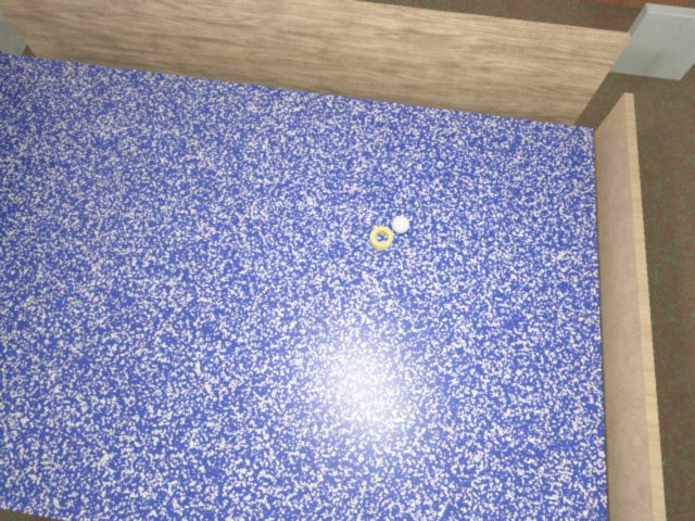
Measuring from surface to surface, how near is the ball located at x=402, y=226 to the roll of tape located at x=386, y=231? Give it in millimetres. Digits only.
8
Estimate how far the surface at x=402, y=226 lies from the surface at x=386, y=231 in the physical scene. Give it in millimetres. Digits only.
40
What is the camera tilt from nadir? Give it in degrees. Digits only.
22
